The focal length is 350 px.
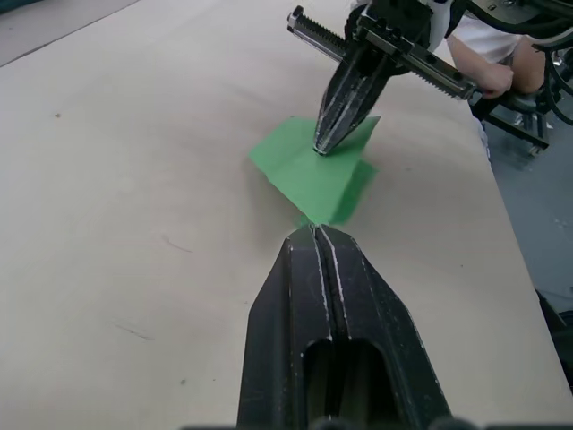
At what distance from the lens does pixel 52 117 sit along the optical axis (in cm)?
24.3

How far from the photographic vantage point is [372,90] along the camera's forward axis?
216 millimetres

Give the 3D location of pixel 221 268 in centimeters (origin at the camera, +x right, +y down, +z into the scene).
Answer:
(-3.4, 3.0, 19.0)

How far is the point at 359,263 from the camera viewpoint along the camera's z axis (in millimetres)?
73

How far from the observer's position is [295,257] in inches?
2.91

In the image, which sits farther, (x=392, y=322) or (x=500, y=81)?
(x=500, y=81)

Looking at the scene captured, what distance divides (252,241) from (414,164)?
0.168 meters

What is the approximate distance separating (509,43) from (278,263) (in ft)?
3.648

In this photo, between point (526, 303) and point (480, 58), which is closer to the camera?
point (526, 303)

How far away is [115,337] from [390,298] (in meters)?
0.134

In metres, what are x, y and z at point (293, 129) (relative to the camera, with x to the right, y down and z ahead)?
(0.007, -0.061, 0.264)

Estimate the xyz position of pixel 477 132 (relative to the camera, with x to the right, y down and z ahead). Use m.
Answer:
(0.201, -0.082, 0.364)

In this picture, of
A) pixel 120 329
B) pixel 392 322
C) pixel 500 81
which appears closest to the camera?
pixel 392 322

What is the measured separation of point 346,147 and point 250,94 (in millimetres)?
121

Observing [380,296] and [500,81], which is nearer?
[380,296]

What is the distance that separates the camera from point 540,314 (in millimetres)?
216

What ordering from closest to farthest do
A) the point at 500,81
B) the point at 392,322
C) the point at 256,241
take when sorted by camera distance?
the point at 392,322
the point at 256,241
the point at 500,81

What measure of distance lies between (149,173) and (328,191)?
4.47 inches

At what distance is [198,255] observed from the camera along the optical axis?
0.192m

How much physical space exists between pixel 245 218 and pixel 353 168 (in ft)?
0.243

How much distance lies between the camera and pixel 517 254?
251mm

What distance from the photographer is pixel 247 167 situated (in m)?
0.246

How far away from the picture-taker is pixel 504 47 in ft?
2.997
